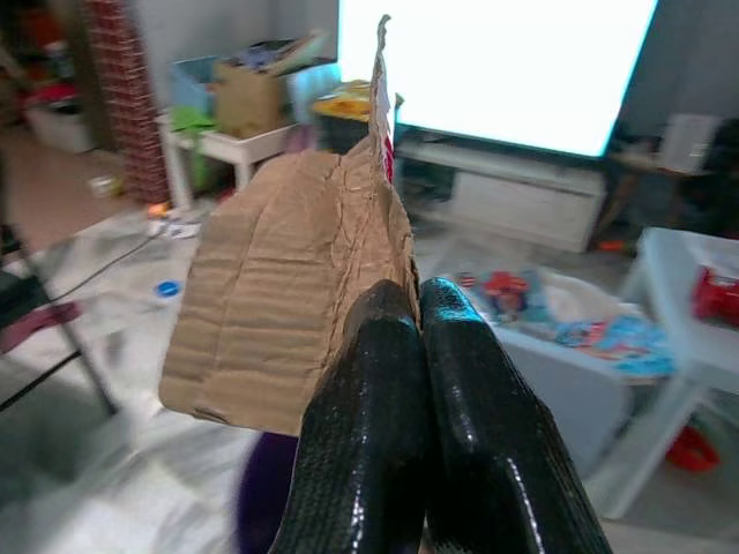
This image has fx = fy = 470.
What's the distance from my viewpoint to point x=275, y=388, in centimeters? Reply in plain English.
The z-distance from the camera to point x=275, y=388 is 12.9cm.

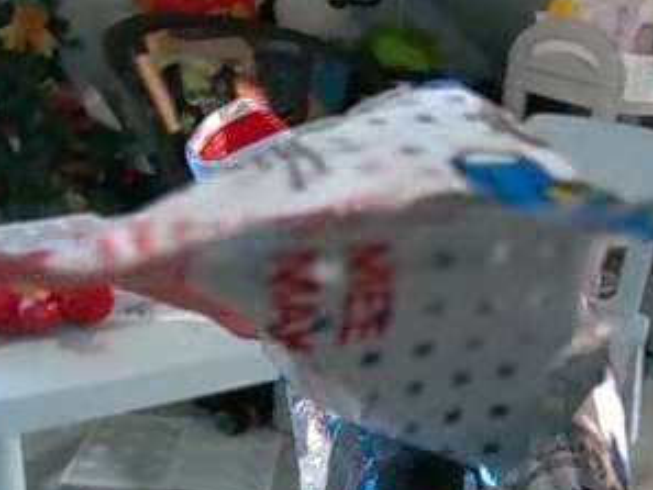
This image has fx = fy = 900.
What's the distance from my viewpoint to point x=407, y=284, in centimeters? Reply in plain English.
The z-distance from the camera to point x=407, y=284 is 7.2cm.

